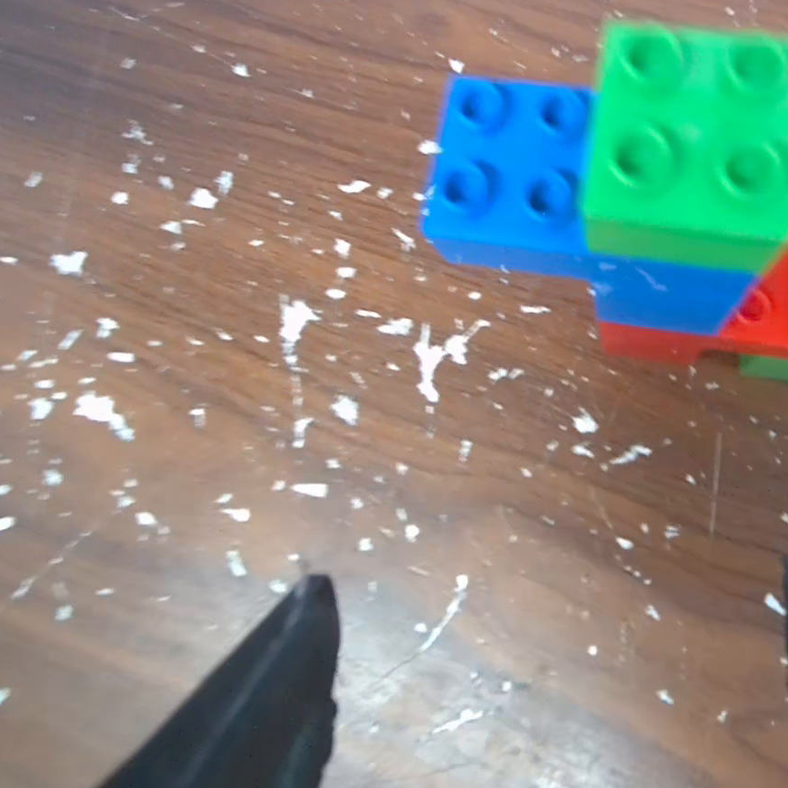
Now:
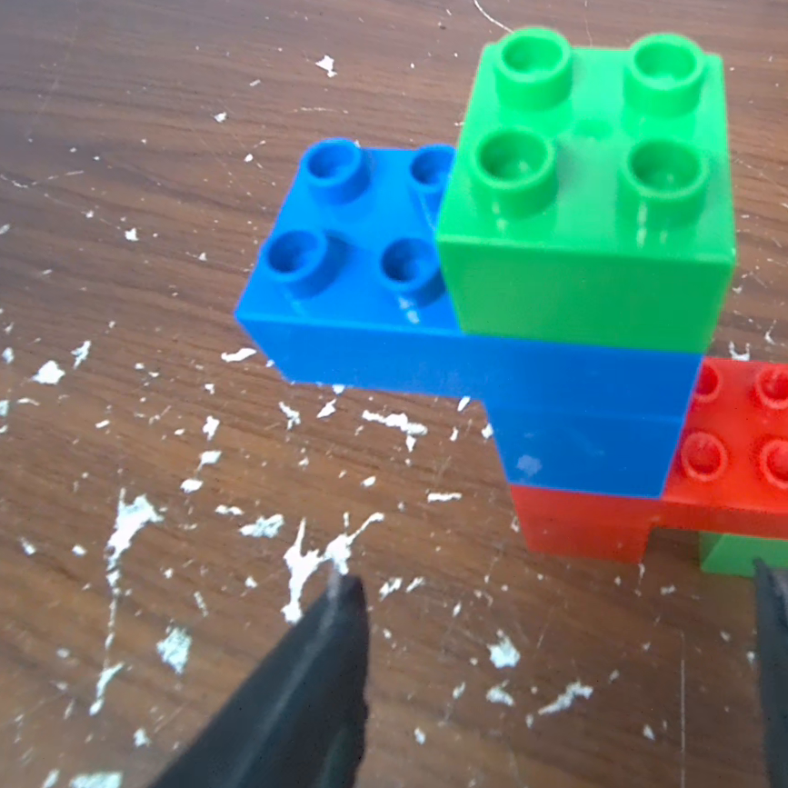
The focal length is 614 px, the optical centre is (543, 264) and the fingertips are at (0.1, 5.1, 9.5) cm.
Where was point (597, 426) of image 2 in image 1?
[672, 299]
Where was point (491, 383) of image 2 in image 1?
[602, 276]
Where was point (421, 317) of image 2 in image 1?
[557, 239]
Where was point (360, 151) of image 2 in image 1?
[498, 91]
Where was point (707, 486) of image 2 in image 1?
[752, 328]
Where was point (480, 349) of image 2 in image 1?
[599, 261]
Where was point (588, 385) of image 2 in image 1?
[668, 290]
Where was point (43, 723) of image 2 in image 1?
[265, 452]
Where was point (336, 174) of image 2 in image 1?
[484, 117]
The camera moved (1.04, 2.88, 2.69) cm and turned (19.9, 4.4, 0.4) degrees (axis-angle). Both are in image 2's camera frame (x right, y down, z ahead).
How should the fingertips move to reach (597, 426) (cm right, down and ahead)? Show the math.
In image 1: (672, 299)
Lens distortion: small
Corrected for the turn = (672, 299) rotated by (-19.9, -4.4, -0.4) degrees = (633, 524)
Parallax in y = 524 - 426 = 98 px
Pixels from centre = 524 - 264 = 260 px
Depth = (focal length · move down - pixels from centre · move ahead) / parallax = (614 · 2.88 - 260 · 2.69) / 98 = (1768.32 - 699.4) / 98 = 1068.92 / 98 = 10.9 cm
Right of the camera ≈ 1.0 cm
Down from the camera ≈ 2.7 cm
Offset = (right, down, depth) - fingertips = (1.0, 2.7, 10.9) - (0.1, 5.1, 9.5) = (0.9, -2.4, 1.4) cm
Is that point where the fingertips would close? no
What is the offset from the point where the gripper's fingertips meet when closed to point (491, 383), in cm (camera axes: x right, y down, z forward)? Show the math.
In image 1: (602, 276)
Lens distortion: small
Corrected for the turn = (602, 276) rotated by (-19.9, -4.4, -0.4) degrees = (558, 499)
Parallax in y = 499 - 383 = 116 px
Pixels from centre = 499 - 264 = 235 px
Depth = (focal length · move down - pixels from centre · move ahead) / parallax = (614 · 2.88 - 235 · 2.69) / 116 = (1768.32 - 632.15) / 116 = 1136.17 / 116 = 9.8 cm
Right of the camera = (x - centre x) · depth / focal length = (491 - 543) · 9.8 / 614 = -0.8 cm
Down from the camera = (y - centre y) · depth / focal length = (383 - 264) · 9.8 / 614 = 1.9 cm
Offset = (right, down, depth) - fingertips = (-0.8, 1.9, 9.8) - (0.1, 5.1, 9.5) = (-0.9, -3.2, 0.3) cm
Is that point where the fingertips would close? no
